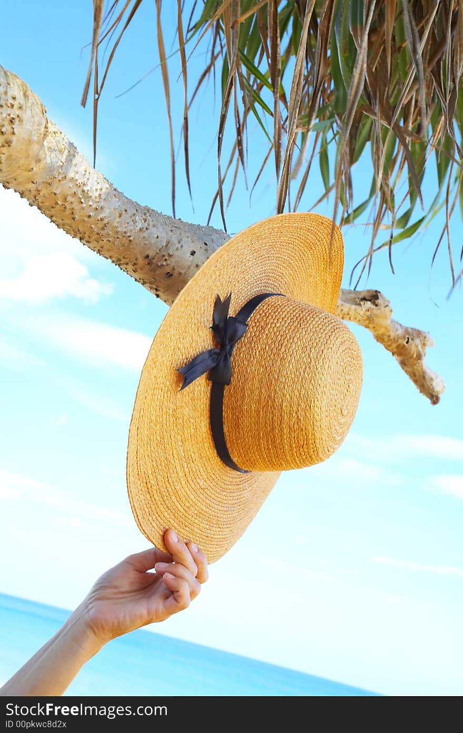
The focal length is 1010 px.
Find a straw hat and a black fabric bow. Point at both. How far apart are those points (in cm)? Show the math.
Straw hat: at (259, 392), depth ~ 106.6 cm
Black fabric bow: at (219, 355), depth ~ 104.8 cm
Offset across the image ~ 5.7 cm
Depth offset = 106.6 - 104.8 = 1.8 cm
Distance = sqrt(offset across the image**2 + depth offset**2) = sqrt(5.7**2 + 1.8**2) = 6.0 cm
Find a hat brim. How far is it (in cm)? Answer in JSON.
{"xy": [182, 415], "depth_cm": 104.2}
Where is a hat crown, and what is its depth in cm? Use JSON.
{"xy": [291, 387], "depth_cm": 106.6}
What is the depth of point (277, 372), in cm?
106.5
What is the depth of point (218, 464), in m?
1.119
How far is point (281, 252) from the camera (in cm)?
119.4
